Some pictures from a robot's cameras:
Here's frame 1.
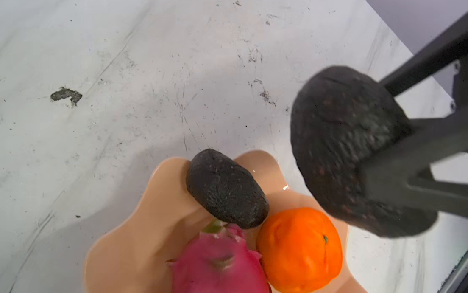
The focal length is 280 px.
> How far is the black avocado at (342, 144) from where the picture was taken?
12.0 centimetres
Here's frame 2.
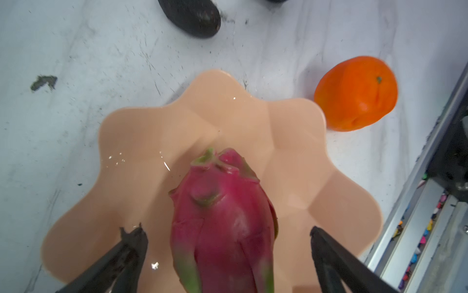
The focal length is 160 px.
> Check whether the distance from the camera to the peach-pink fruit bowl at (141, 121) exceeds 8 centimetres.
yes
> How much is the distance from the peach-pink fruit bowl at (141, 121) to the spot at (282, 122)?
13.4 centimetres
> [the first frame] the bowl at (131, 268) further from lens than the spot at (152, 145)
no
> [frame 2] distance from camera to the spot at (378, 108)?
16.2 centimetres
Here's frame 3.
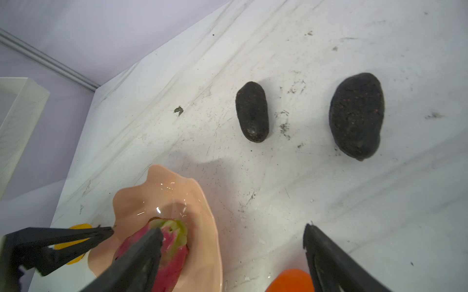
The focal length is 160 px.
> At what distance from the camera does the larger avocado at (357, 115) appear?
17.1 centimetres
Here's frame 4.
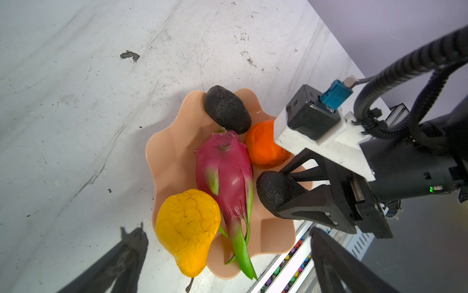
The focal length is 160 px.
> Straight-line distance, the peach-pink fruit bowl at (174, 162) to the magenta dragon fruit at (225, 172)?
9.0 centimetres
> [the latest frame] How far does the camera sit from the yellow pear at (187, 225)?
15.8 centimetres
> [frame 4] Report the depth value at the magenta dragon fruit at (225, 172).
21.0 centimetres
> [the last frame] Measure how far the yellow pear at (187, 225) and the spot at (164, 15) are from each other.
39.9 centimetres
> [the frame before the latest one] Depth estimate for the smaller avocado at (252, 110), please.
23.8 centimetres
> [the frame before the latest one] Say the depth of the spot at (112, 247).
28.0 centimetres
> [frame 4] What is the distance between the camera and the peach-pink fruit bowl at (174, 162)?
25.2 centimetres
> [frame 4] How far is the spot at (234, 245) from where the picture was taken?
20.4 centimetres
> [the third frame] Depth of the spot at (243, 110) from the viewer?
24.2 centimetres
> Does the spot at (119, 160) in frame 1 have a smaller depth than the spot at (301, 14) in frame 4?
yes
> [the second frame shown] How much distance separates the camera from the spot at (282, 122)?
16.5 centimetres
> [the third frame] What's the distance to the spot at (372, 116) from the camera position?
16.7 centimetres
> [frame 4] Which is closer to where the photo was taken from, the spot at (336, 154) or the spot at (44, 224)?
the spot at (336, 154)
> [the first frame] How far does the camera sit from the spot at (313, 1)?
55.9 centimetres
